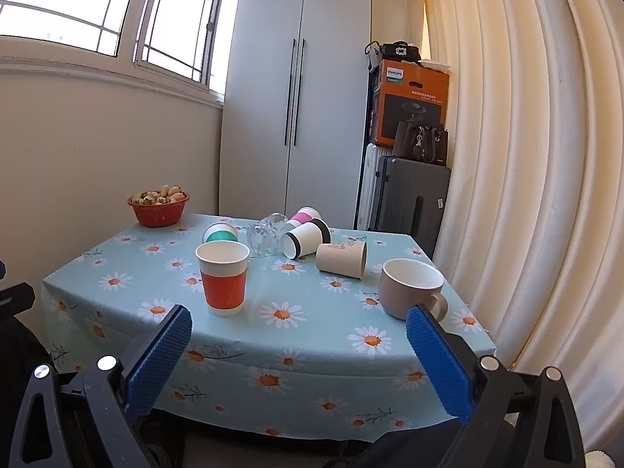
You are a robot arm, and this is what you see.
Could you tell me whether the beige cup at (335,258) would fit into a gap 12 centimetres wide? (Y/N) Y
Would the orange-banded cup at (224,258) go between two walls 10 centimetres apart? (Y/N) Y
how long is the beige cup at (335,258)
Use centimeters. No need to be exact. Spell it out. nine centimetres
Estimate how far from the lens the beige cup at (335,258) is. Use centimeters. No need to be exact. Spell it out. forty-nine centimetres
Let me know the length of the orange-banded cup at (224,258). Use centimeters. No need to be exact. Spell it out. eleven centimetres
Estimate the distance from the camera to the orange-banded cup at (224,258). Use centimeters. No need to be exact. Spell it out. thirty-six centimetres
